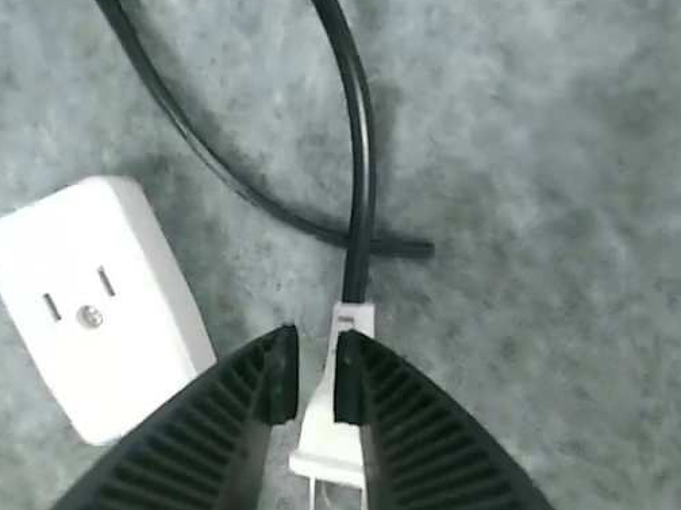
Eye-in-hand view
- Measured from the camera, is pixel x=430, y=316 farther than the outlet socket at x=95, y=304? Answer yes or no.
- Yes.
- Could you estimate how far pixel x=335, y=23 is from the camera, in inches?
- About 5.1 in.
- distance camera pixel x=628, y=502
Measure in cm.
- About 15.3 cm.
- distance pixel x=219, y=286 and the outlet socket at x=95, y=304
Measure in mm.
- About 29 mm.
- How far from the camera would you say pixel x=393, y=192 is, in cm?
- About 14.0 cm.
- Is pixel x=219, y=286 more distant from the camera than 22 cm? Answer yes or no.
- No.
